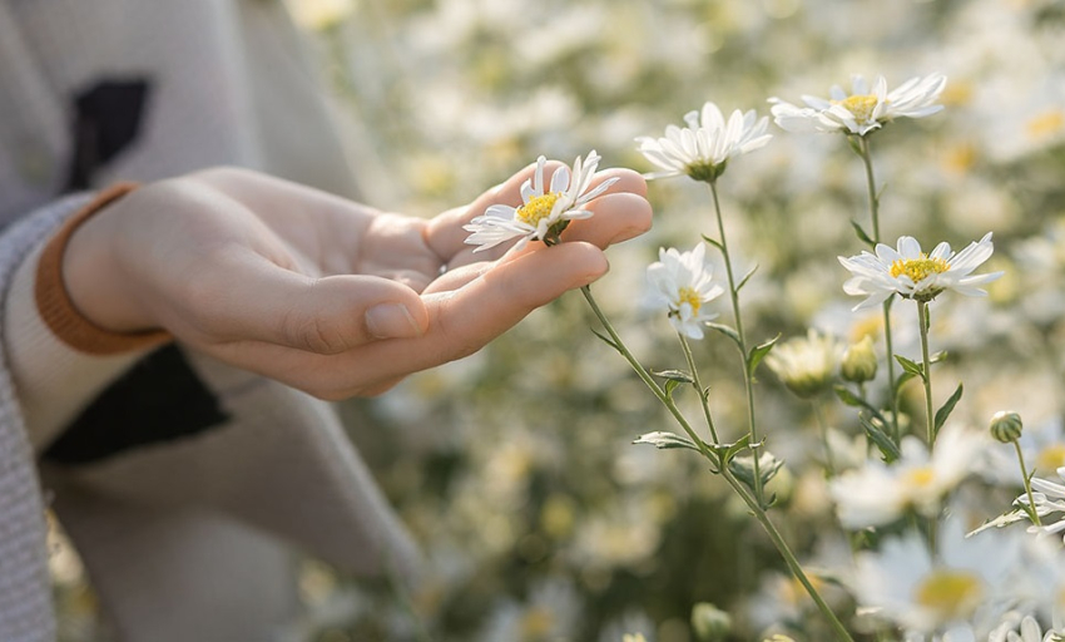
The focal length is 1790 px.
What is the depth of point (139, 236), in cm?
59.7
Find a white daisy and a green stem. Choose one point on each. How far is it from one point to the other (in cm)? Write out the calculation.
White daisy: pixel (861, 105), depth: about 53.1 cm
Green stem: pixel (743, 344), depth: about 51.2 cm
Gap in the image plane: about 7.9 cm
Depth gap = 53.1 - 51.2 = 1.9 cm
Straight-line distance = sqrt(gap in the image plane^2 + depth gap^2) = sqrt(7.9^2 + 1.9^2) = 8.1 cm
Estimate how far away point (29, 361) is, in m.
0.657
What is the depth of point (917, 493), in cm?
43.9
